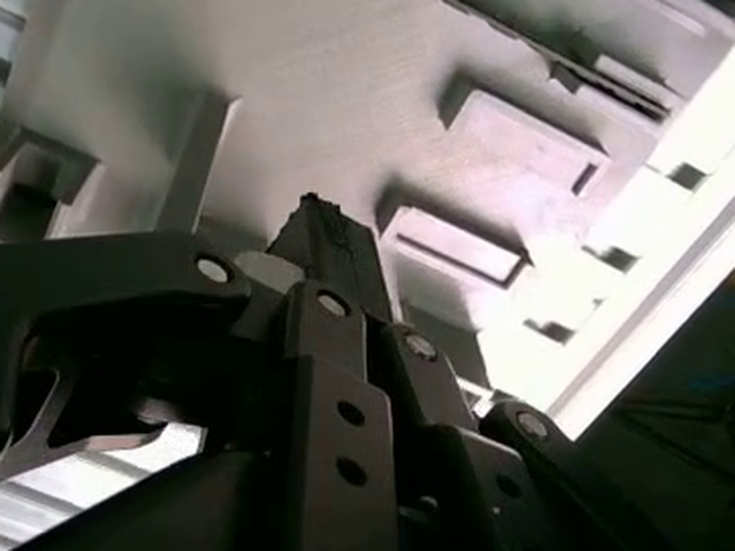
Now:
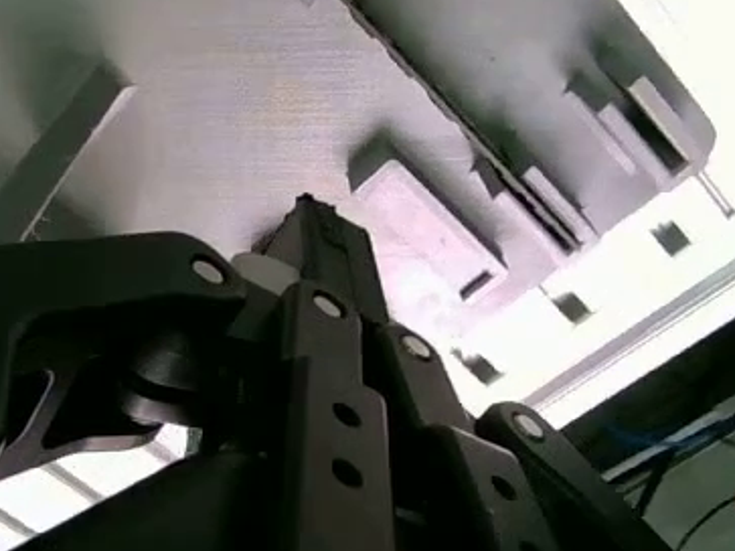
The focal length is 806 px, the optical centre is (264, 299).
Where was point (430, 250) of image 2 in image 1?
[532, 160]
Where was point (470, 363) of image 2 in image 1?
[605, 256]
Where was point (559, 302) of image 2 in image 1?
[673, 175]
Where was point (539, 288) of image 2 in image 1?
[647, 167]
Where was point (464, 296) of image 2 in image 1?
[576, 192]
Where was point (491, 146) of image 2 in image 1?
[559, 51]
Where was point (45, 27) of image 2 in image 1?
[155, 74]
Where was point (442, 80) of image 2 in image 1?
[499, 8]
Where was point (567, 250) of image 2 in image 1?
[658, 119]
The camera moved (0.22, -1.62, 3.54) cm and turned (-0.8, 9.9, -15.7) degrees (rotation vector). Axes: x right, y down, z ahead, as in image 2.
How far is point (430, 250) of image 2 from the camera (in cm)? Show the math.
Same point in image 1: (532, 160)
Lens distortion: small
Without the rotation = (532, 160) rotated by (0.8, -9.9, 15.7) degrees = (414, 211)
Parallax in y = 211 − 250 = -39 px
Pixels from centre = 211 − 299 = -88 px
Depth = (focal length × move down − pixels from centre × move ahead) ÷ parallax = (806 × (-1.62) − (-88) × 3.54) ÷ (-39) = (-1305.72 − (-311.52)) ÷ (-39) = -994.2 ÷ (-39) = 25.5 cm
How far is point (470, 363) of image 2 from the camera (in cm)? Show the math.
Same point in image 1: (605, 256)
Lens distortion: small
Without the rotation = (605, 256) rotated by (0.8, -9.9, 15.7) degrees = (453, 318)
Parallax in y = 318 − 363 = -45 px
Pixels from centre = 318 − 299 = 19 px
Depth = (focal length × move down − pixels from centre × move ahead) ÷ parallax = (806 × (-1.62) − 19 × 3.54) ÷ (-45) = (-1305.72 − 67.26) ÷ (-45) = -1372.98 ÷ (-45) = 30.5 cm
